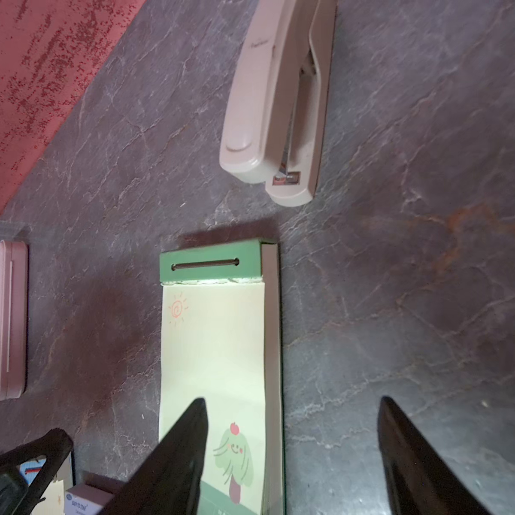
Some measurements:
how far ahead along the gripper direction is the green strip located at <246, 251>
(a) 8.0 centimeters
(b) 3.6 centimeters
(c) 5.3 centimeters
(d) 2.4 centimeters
a
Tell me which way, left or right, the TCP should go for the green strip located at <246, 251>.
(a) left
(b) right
a
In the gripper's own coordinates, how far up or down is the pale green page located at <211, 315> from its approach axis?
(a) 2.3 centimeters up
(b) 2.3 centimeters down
b
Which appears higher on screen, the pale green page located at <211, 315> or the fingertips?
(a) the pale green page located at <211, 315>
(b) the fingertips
a
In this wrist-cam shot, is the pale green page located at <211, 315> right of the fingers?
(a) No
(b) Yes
a
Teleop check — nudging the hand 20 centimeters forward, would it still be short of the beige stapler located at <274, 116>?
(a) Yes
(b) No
b
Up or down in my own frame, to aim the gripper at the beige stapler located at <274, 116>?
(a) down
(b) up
b
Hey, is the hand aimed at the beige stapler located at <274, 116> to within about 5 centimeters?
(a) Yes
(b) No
b
